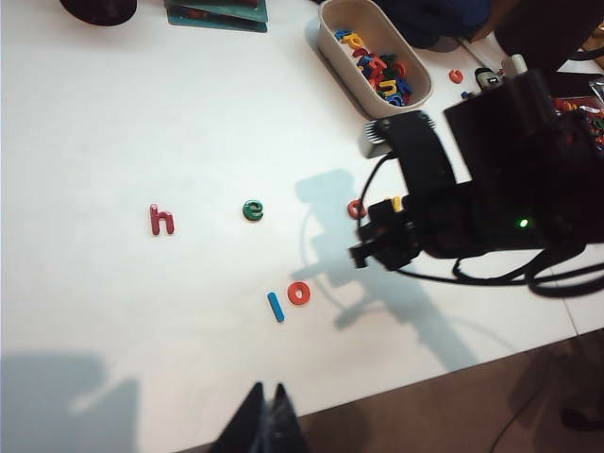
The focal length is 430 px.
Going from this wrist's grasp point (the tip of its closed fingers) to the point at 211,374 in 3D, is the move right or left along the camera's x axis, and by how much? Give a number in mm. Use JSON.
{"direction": "left", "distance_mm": 82}

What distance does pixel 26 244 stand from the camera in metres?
0.386

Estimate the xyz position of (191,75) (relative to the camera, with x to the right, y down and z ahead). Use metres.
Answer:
(-0.143, -0.184, 0.517)

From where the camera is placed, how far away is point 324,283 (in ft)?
1.564

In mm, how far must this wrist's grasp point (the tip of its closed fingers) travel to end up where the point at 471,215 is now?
251

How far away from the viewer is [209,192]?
46.9 centimetres

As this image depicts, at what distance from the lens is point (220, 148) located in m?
0.494

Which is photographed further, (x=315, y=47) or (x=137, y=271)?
(x=315, y=47)

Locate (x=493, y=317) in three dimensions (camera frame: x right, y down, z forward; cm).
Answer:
(23.1, 11.3, 54.2)

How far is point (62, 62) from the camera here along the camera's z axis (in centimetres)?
46.5

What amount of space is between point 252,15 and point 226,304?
385 mm

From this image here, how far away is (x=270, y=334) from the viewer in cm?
43.4

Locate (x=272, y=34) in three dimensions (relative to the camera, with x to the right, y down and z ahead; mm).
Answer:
(-52, -265, 590)

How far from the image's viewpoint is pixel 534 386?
1349 millimetres

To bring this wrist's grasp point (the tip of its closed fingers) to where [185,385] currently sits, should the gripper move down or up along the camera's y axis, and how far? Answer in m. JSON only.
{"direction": "down", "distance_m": 0.105}

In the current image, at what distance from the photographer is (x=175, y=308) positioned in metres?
0.411

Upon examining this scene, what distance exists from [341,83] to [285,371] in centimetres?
39.4

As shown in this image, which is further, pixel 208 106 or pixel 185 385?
pixel 208 106

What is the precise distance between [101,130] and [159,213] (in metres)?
0.110

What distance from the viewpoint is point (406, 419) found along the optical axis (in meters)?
1.162

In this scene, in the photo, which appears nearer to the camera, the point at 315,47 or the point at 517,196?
the point at 517,196

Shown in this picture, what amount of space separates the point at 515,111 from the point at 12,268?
41.2cm

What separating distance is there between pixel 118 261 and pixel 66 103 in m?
0.182

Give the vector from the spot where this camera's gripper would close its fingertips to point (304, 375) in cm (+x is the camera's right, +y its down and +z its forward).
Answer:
(0.4, 11.0, 33.5)

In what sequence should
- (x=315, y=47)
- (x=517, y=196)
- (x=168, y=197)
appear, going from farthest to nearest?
(x=315, y=47) → (x=168, y=197) → (x=517, y=196)

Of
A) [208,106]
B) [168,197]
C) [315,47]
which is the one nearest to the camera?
[168,197]
